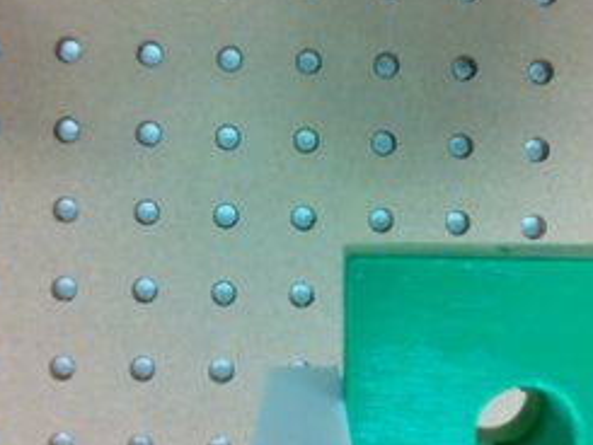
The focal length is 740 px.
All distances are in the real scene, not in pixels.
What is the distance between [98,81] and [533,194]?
14.6cm

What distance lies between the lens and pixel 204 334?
0.246 metres

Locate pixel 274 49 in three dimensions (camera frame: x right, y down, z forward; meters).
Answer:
(-0.007, -0.056, 0.239)

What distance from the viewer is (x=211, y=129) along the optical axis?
24.1 cm

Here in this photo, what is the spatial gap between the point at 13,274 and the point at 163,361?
55mm

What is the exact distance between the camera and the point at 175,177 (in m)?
0.242

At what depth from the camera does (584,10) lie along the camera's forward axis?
0.786 ft

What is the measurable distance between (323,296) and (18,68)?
12.2 cm

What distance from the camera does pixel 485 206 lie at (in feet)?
0.798

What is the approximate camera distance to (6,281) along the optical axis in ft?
0.803

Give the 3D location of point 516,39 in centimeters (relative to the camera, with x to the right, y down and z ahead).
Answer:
(7.2, -6.0, 24.0)

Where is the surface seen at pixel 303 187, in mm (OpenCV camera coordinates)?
(2, -11, 242)

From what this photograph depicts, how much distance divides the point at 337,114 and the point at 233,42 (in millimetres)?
41

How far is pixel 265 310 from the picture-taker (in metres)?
0.245

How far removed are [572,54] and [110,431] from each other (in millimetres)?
195

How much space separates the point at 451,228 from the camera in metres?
0.245

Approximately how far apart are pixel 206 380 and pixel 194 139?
7.9cm

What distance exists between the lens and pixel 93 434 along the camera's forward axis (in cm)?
24.8
